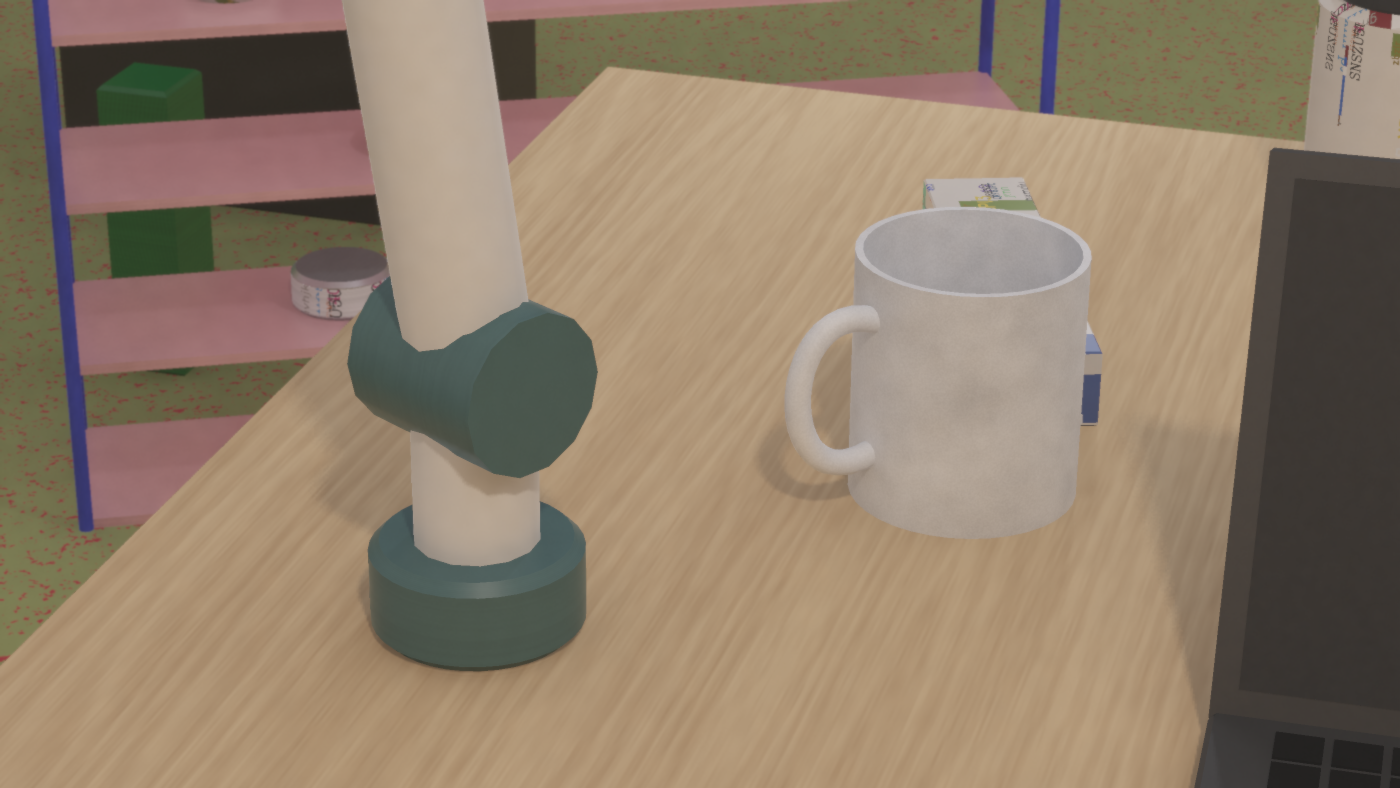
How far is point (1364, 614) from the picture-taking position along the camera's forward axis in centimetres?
100.5

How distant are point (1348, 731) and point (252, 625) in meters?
0.384

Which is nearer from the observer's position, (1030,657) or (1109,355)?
(1030,657)

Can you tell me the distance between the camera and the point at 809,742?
102.5 centimetres

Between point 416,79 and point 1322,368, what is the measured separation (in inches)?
12.13

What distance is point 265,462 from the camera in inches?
47.70

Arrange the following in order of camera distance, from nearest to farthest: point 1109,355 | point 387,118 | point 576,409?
point 387,118
point 576,409
point 1109,355

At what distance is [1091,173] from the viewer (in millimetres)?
1506

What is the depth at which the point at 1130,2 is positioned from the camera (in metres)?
3.828

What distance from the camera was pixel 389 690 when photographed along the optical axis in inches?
41.47

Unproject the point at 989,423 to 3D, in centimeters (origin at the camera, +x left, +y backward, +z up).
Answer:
(-10.7, -113.7, -1.1)

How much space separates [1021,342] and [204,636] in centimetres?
31.4

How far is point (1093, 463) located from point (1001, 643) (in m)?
0.152

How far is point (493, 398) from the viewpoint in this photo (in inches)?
40.16

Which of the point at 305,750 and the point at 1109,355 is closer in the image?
the point at 305,750

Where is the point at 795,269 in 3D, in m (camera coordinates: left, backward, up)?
(-0.043, -1.393, 0.057)

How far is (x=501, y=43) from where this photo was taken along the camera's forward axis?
3.314 metres

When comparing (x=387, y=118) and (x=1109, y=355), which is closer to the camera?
(x=387, y=118)

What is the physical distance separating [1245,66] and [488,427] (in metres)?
2.713

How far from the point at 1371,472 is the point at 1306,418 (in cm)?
2.7

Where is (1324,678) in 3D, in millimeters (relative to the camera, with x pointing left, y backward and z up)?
(-206, -1011, -94)

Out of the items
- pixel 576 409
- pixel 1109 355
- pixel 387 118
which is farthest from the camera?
pixel 1109 355

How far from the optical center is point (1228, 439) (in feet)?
4.057
